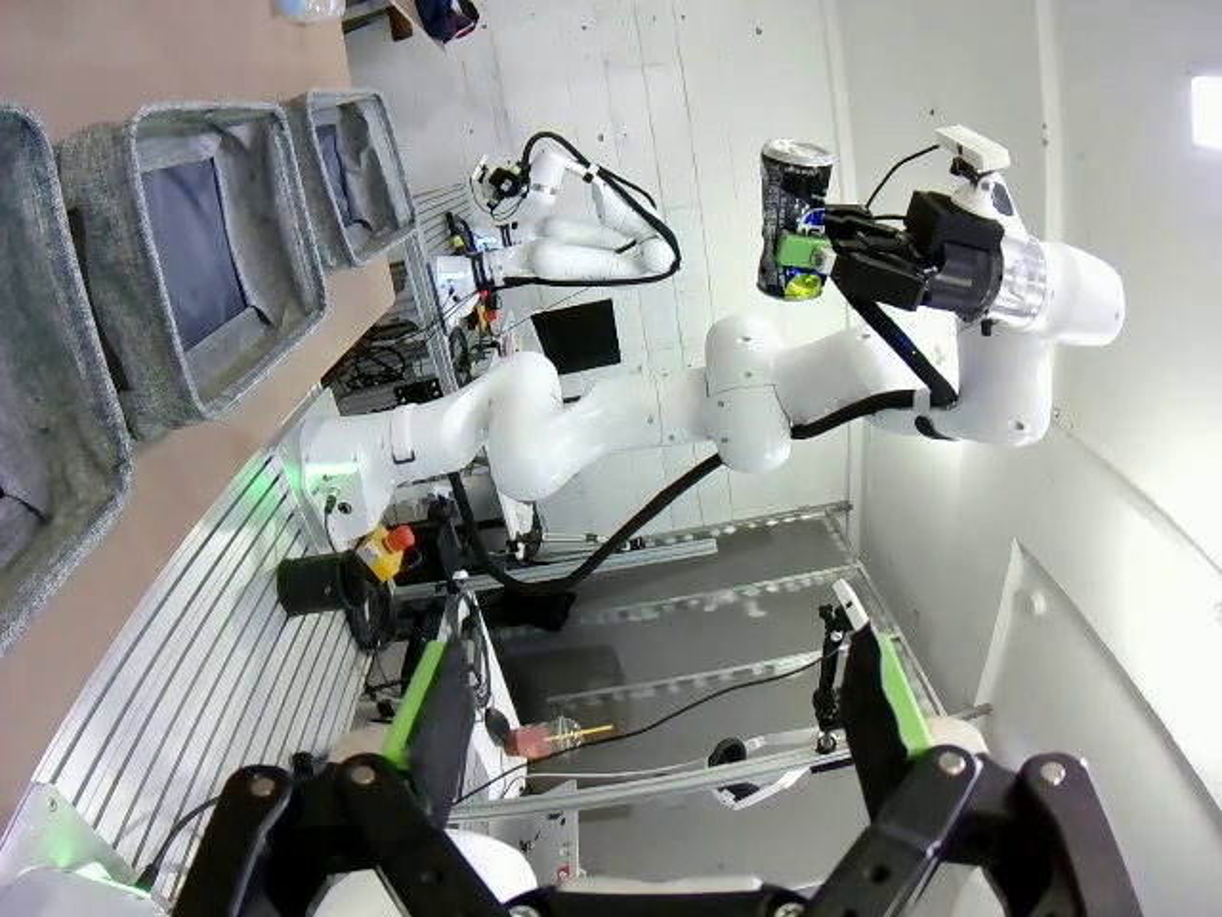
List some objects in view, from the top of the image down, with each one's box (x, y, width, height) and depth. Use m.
gray fabric bin: [286, 90, 128, 179], 0.883 m
gray fabric bin: [57, 103, 270, 336], 0.518 m
gray fabric bin: [0, 107, 134, 546], 0.304 m
yellow bottle: [355, 525, 59, 58], 1.094 m
clear plastic container: [504, 716, 80, 44], 1.467 m

